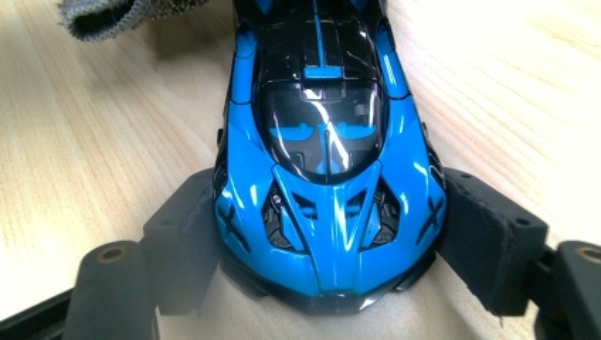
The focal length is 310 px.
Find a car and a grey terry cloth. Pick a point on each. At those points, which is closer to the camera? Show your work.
Car: pixel (328, 177), depth ≈ 7.7 cm
Grey terry cloth: pixel (97, 19), depth ≈ 12.5 cm
Comparison: 7.7 < 12.5
Answer: car
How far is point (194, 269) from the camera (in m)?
0.070
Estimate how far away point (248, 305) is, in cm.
9.3
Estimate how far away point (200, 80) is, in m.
0.142
